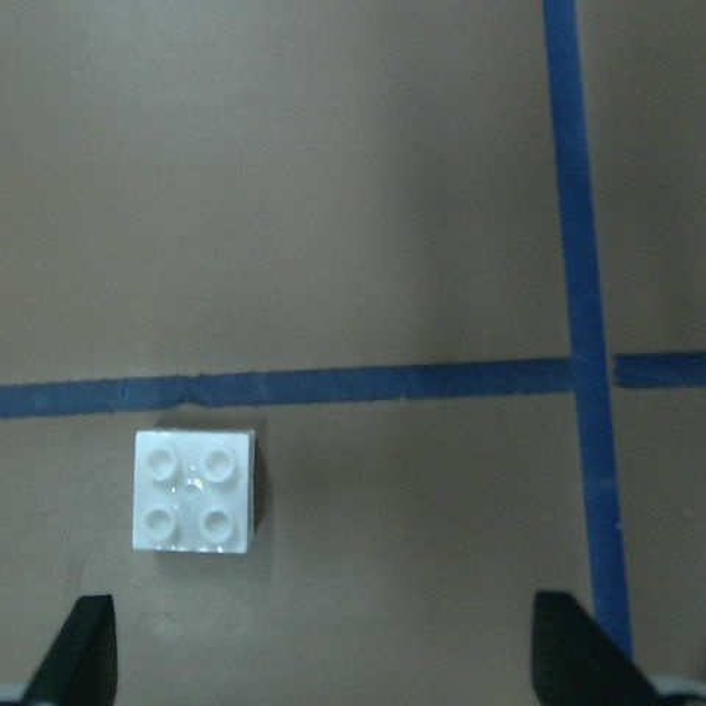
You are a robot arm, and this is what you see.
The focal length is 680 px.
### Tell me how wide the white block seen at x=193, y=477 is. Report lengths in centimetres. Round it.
3 cm

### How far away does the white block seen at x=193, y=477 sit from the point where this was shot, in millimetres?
195 mm

